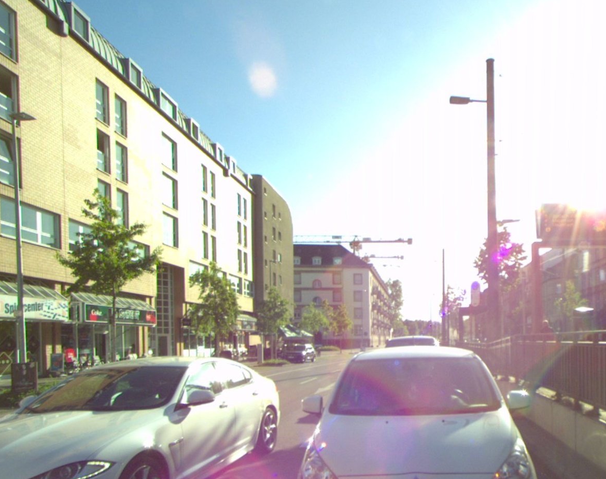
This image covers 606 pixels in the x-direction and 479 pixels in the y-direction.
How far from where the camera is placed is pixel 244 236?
51.4m

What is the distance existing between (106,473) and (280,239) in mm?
57606

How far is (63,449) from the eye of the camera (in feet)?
13.4

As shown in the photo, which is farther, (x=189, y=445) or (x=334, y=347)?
(x=334, y=347)

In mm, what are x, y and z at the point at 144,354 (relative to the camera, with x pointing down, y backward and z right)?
(7832, -33780, -10038)

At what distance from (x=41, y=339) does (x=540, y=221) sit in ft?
82.2

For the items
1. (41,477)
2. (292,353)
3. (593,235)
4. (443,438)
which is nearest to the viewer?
(443,438)

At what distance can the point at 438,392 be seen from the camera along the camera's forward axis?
165 inches

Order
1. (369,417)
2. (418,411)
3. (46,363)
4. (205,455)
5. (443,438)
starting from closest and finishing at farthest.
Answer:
(443,438)
(418,411)
(369,417)
(205,455)
(46,363)

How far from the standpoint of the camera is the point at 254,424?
6187 millimetres

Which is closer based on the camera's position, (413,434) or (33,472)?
(413,434)

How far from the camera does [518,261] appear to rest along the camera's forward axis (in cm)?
1698

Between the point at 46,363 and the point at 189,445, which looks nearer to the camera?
the point at 189,445

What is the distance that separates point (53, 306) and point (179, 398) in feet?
73.5

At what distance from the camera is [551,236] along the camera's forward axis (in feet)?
25.9

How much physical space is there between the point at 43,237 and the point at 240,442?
80.6ft

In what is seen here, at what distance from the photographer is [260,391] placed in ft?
22.4

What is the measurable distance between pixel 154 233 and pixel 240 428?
3081 centimetres

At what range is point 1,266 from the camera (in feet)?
77.3

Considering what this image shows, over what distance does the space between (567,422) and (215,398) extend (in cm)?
424

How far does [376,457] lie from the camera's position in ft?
9.52

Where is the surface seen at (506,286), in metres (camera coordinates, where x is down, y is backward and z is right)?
(1.55, -16.25, 7.47)

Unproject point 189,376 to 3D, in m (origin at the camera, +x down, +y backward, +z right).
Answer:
(1.57, -5.60, -1.22)
